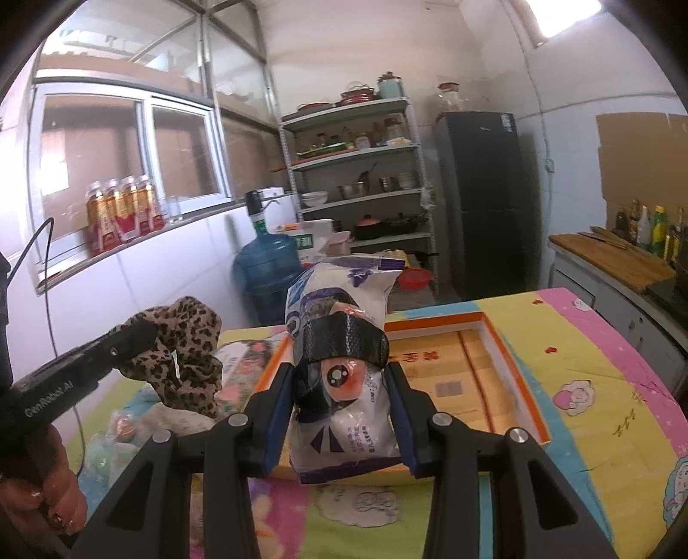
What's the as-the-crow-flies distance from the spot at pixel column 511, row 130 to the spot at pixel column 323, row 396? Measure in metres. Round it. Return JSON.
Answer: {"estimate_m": 2.0}
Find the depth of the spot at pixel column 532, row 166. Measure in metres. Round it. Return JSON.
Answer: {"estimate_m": 1.4}
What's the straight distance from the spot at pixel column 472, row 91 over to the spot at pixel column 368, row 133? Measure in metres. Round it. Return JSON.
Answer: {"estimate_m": 1.1}
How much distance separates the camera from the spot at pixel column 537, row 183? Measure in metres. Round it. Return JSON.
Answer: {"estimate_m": 1.5}
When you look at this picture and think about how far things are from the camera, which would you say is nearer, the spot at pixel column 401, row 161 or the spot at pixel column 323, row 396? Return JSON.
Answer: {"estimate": "spot at pixel column 323, row 396"}
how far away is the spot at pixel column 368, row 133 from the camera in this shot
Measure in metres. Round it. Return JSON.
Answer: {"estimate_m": 1.9}
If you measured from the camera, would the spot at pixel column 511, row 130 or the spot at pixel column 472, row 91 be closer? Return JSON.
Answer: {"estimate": "spot at pixel column 511, row 130"}
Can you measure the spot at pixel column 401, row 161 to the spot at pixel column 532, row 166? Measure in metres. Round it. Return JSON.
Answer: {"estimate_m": 1.1}
